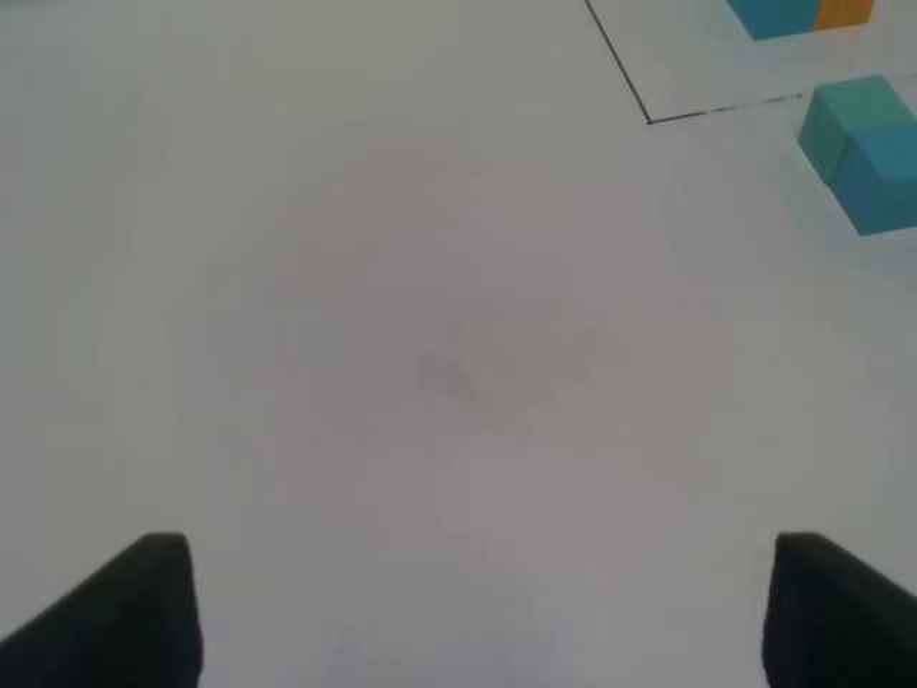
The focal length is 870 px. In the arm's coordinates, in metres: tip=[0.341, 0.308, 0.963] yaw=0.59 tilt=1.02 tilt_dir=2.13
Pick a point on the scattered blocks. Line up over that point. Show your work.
Scattered blocks: pixel (867, 152)
Going straight down, the gripper lands: below the image
Offset right in the image ~ 0.219 m
Offset up in the image ~ 0.300 m
Image right, in the arm's axes = (cos(yaw), sin(yaw)) = (cos(0.59), sin(0.59)) = (0.831, 0.556)
Image up, in the arm's axes = (-sin(yaw), cos(yaw)) = (-0.556, 0.831)
Move = offset right * image right + offset up * image up = 0.219 * (0.831, 0.556) + 0.300 * (-0.556, 0.831) = (0.015, 0.371) m
Target = tip + move = (0.341, 0.308) + (0.015, 0.371) = (0.356, 0.679) m
Length of the move = sqrt(0.015**2 + 0.371**2) = 0.371 m
Lined up already (within 0.02 m)? 0.371 >= 0.02, so no
